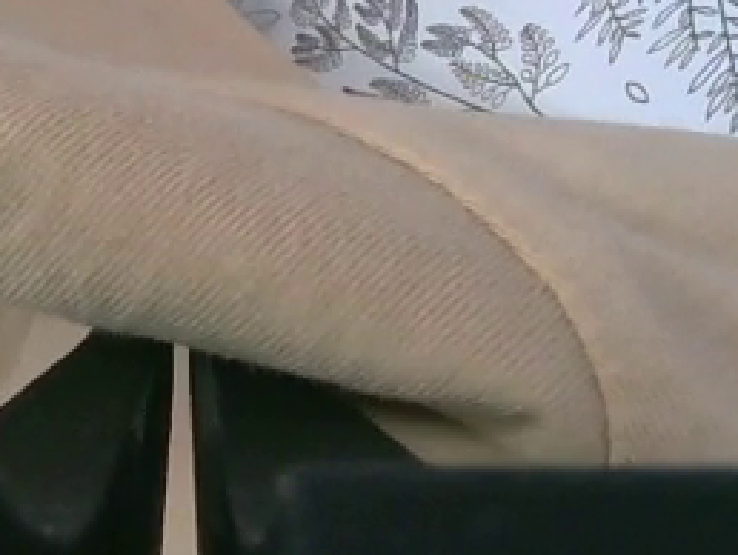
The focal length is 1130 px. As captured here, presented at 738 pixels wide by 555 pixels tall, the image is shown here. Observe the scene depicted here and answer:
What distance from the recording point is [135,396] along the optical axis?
0.312 feet

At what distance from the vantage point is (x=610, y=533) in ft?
0.12

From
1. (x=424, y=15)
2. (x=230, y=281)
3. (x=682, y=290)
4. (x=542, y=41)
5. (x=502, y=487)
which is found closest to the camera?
(x=502, y=487)

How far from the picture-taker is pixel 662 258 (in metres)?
0.12

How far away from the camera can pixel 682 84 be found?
0.18m

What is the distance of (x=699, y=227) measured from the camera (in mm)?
134

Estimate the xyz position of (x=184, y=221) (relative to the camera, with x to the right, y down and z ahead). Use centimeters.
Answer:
(-1.5, -0.5, 9.1)

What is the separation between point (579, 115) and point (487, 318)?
104 mm

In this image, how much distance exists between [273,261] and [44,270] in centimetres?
1.9

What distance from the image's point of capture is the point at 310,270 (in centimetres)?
9.3

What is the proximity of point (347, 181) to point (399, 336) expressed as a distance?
14 mm

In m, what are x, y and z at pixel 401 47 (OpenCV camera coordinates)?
(0.007, -0.047, 0.231)

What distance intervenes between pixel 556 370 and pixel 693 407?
0.02 m

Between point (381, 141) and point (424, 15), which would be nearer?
point (381, 141)

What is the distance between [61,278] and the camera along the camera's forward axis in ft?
0.30

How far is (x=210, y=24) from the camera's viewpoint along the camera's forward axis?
0.657 feet

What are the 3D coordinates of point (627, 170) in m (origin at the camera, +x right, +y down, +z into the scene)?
(0.030, -0.013, 0.140)

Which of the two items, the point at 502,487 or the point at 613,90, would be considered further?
the point at 613,90

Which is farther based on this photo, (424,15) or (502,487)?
(424,15)

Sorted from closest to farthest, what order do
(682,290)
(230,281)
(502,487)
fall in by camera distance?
(502,487)
(230,281)
(682,290)

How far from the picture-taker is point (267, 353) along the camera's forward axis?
0.313ft

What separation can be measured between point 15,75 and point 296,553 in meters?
0.07
